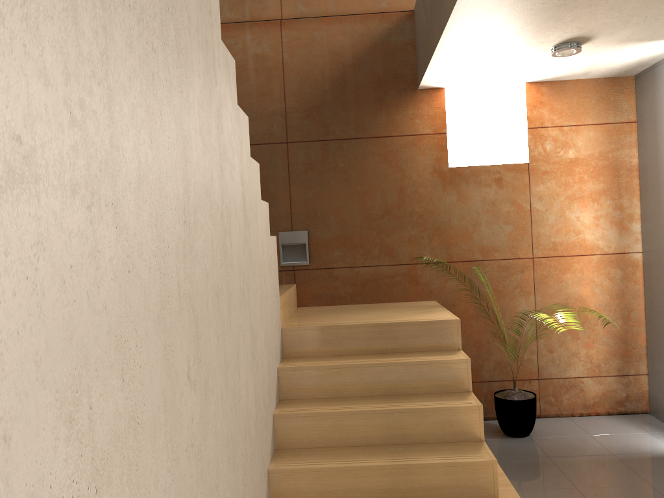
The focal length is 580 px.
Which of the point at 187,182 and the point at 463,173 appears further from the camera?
the point at 463,173

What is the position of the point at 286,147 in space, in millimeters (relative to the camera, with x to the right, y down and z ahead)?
(-346, -775, 4376)

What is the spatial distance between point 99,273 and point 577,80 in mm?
4187

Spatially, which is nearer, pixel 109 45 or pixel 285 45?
pixel 109 45

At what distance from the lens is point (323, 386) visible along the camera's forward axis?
3.14 m

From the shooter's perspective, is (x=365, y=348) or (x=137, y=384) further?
(x=365, y=348)

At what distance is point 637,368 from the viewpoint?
431 cm

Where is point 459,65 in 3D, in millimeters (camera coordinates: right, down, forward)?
(842, -1205, 3791)

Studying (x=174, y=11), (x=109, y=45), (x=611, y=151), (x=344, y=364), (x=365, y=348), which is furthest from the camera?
(x=611, y=151)

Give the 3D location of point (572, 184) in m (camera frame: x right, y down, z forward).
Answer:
(1.80, -0.49, 4.31)

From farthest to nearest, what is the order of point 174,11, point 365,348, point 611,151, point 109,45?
1. point 611,151
2. point 365,348
3. point 174,11
4. point 109,45

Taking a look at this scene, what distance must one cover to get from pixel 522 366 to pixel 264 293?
242cm

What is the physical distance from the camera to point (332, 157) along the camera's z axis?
4.37 meters

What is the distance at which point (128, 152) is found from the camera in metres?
1.17

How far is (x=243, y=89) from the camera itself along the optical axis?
4.38 m

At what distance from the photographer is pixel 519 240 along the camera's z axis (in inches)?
170

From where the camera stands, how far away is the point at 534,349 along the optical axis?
4338 mm

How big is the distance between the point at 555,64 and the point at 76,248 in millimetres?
3735

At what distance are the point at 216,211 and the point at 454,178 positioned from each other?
2.79 meters

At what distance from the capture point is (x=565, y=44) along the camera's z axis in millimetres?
3443

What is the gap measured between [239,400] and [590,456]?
2.54 meters

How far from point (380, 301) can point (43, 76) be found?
367 cm

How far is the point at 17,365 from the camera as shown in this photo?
75 cm
